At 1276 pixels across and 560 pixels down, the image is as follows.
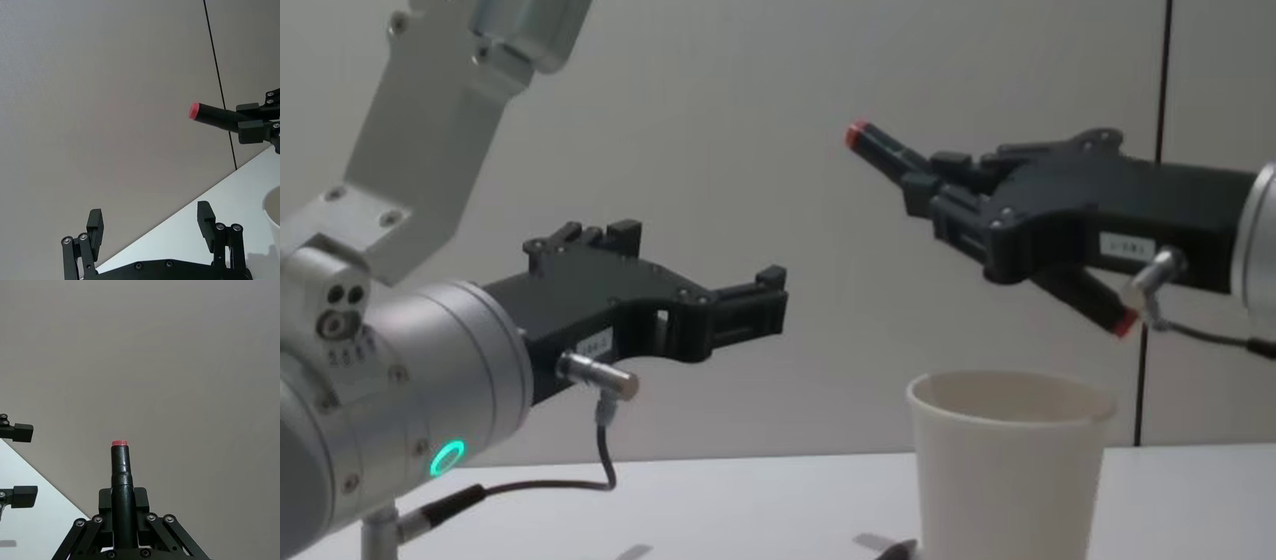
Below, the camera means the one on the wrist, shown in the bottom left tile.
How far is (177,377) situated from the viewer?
0.346m

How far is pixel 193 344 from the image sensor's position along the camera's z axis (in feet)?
1.087

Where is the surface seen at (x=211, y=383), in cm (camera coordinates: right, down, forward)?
(8.7, -4.5, 32.5)

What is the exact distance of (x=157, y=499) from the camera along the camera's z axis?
0.378 meters

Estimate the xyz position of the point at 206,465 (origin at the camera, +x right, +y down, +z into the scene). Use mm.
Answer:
(84, 59, 339)

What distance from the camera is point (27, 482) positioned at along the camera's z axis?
1.478 feet

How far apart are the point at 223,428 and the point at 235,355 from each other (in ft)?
0.288

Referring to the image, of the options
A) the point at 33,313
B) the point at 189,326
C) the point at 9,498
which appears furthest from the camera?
the point at 33,313

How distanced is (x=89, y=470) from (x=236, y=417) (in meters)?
0.251

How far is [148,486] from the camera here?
383 mm

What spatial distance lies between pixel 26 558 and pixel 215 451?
0.930ft

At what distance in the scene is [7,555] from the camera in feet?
1.049

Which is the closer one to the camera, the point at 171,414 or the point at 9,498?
the point at 9,498

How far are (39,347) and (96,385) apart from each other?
15.5 centimetres

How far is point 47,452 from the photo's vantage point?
0.483 m

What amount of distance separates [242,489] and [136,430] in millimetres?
160

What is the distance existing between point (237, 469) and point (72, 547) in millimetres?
254

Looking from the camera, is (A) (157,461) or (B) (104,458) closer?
(A) (157,461)

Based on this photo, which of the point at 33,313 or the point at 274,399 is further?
the point at 33,313

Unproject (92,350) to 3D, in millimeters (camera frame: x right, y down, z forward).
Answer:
(-78, -113, 414)

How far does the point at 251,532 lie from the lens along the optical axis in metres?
0.319

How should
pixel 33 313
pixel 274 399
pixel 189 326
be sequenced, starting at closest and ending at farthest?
pixel 274 399, pixel 189 326, pixel 33 313

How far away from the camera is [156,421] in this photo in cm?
36.9
